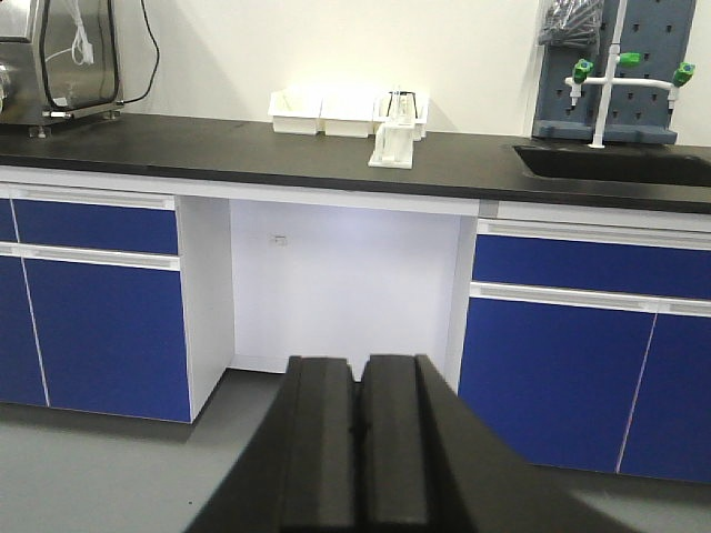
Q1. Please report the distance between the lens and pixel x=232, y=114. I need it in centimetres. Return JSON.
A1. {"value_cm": 188}

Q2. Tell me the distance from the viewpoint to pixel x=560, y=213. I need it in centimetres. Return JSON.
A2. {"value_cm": 112}

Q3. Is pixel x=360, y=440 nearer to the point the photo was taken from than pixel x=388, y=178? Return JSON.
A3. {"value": true}

